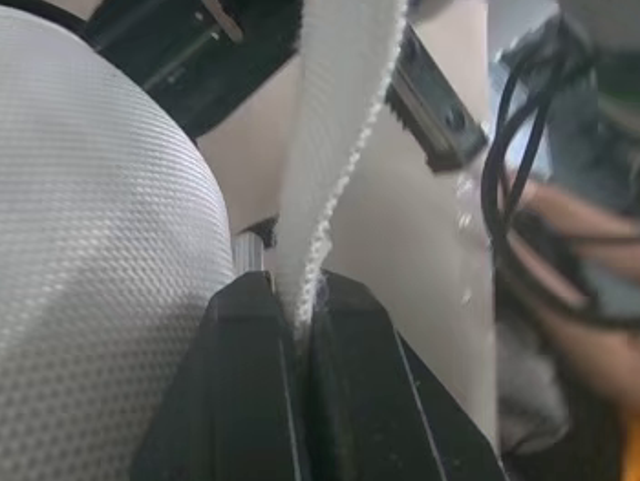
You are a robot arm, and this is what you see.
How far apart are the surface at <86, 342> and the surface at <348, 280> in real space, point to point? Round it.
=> ~3 centimeters
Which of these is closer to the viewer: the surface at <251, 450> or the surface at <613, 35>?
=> The surface at <251, 450>, by the look of it.
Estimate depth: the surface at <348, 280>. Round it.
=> Roughly 8 centimeters from the viewpoint.
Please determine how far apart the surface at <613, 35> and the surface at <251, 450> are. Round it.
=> Straight line: 21 centimeters.
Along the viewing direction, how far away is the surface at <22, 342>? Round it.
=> I'd estimate 7 centimeters.
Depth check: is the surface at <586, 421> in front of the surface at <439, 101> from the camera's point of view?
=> Nope
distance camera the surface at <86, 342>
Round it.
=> Roughly 8 centimeters.
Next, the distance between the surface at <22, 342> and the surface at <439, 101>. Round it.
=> It's about 11 centimeters.
